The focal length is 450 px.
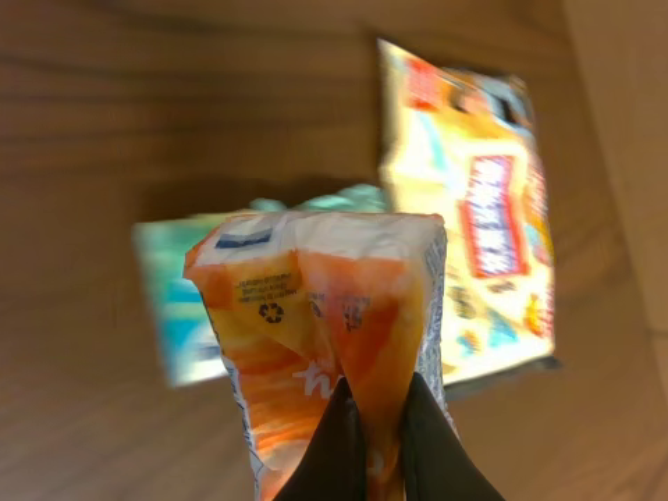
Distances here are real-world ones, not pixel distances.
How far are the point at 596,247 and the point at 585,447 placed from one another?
0.174 m

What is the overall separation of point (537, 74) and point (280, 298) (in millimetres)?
378

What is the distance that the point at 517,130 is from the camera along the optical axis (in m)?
0.284

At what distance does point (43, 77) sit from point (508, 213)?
0.846 feet

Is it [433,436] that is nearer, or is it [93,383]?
[433,436]

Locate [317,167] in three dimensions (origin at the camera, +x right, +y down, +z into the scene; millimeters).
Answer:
(-9, -50, 275)

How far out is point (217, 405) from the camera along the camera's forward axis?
9.43 inches

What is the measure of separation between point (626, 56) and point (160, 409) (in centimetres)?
44.5

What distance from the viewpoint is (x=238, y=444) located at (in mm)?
242

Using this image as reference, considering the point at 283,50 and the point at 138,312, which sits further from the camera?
the point at 283,50

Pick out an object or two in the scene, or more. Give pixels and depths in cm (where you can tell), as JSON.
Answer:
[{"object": "yellow snack bag", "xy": [480, 251], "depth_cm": 26.8}, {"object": "orange packet", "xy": [327, 320]}, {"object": "teal packet", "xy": [188, 313], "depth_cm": 20.7}]

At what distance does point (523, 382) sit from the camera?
0.337 meters

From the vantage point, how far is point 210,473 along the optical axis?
0.235 metres

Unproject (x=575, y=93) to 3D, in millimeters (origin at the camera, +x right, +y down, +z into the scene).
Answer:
(223, -144, 396)

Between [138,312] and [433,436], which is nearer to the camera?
[433,436]

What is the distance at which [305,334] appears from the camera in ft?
0.305

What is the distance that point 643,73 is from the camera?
1.196 feet

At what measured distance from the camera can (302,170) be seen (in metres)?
0.271
